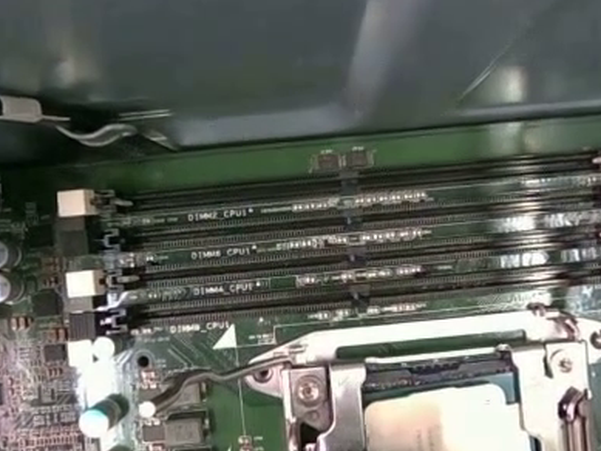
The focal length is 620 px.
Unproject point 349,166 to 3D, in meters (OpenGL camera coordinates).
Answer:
(0.014, 0.016, -0.169)

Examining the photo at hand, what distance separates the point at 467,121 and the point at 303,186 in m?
0.048

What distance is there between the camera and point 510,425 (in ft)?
0.523

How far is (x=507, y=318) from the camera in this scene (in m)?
0.166

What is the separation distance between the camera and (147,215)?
0.167m

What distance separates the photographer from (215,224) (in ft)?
0.551

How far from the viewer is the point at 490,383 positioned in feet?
0.525

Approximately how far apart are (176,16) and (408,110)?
77mm

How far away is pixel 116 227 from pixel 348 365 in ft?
0.233

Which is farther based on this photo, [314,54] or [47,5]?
[314,54]

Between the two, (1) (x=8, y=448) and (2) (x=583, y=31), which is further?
(1) (x=8, y=448)

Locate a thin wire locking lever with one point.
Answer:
[212,376]

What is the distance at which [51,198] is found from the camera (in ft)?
0.557

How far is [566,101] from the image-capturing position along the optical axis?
0.533ft

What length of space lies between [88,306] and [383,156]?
0.086 metres

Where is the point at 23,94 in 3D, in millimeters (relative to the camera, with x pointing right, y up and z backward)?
(-56, 26, -125)

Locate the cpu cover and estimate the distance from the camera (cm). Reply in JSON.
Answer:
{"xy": [575, 439], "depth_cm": 16.1}

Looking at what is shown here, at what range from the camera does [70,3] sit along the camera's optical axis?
8.5 centimetres

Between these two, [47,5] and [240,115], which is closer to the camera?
[47,5]
